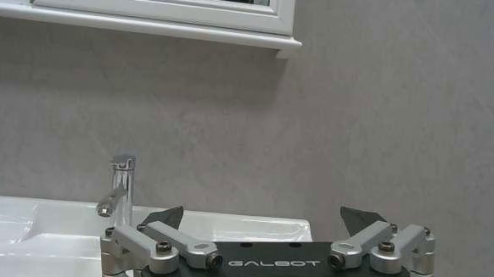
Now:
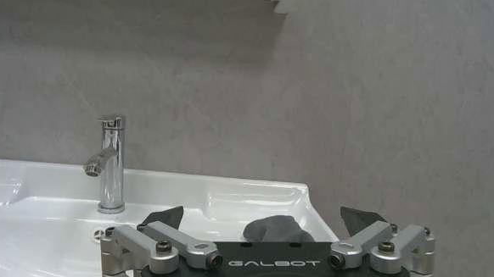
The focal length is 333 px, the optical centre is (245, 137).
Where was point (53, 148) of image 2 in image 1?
[65, 186]
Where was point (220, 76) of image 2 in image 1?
[225, 117]
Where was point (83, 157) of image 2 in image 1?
[95, 195]
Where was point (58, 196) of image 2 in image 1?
[68, 234]
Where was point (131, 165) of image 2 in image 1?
[139, 202]
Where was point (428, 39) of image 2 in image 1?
[421, 81]
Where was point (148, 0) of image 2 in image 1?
[158, 47]
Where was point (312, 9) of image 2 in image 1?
[311, 55]
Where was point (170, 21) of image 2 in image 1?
[178, 67]
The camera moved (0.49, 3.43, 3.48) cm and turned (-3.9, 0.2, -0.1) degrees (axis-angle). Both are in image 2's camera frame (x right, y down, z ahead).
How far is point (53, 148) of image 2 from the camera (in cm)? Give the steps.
Match in image 1: (65, 186)
Lens distortion: small
With the camera's turn undone = (65, 186) rotated by (3.9, -0.2, 0.1) degrees = (65, 163)
Disparity in y = 163 − 148 = 15 px
Pixels from centre = 163 − 137 = 26 px
Depth = (focal length × move down − pixels from centre × move ahead) / disparity = (333 × 3.43 − 26 × 3.48) / 15 = (1142.19 − 90.48) / 15 = 1051.71 / 15 = 70.1 cm
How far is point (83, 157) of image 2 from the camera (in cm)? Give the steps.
Match in image 1: (95, 195)
Lens distortion: small
With the camera's turn undone = (95, 195) rotated by (3.9, -0.2, 0.1) degrees = (95, 172)
Disparity in y = 172 − 157 = 15 px
Pixels from centre = 172 − 137 = 35 px
Depth = (focal length × move down − pixels from centre × move ahead) / disparity = (333 × 3.43 − 35 × 3.48) / 15 = (1142.19 − 121.8) / 15 = 1020.39 / 15 = 68.0 cm
